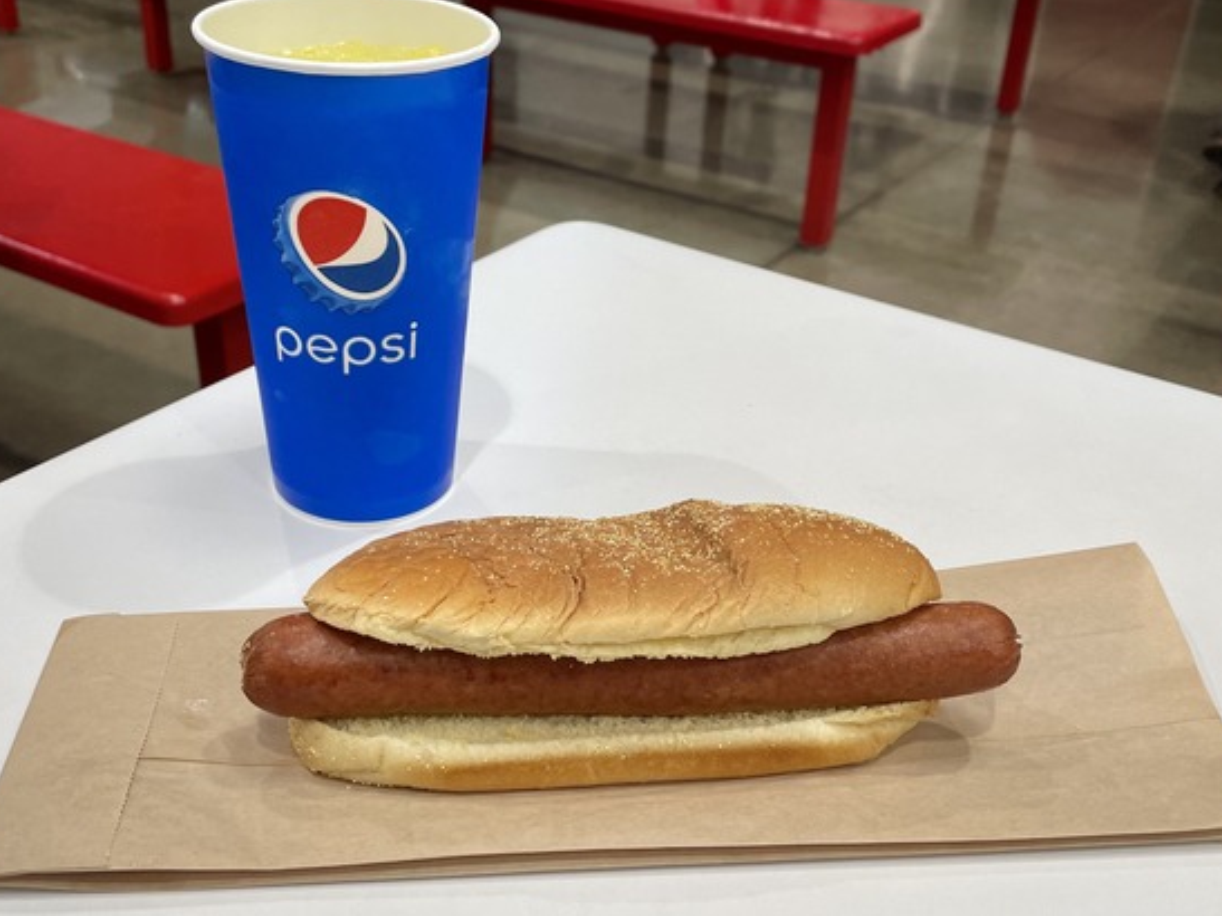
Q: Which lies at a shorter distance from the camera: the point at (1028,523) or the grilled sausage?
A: the grilled sausage
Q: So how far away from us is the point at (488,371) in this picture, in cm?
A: ~64cm
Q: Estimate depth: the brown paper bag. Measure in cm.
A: ~45cm
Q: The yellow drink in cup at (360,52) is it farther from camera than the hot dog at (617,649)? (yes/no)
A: yes
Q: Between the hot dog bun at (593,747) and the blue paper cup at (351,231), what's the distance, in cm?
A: ~15cm
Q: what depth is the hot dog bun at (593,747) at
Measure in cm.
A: ~44cm
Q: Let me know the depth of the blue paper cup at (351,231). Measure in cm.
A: ~49cm
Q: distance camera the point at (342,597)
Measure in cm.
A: ~43cm
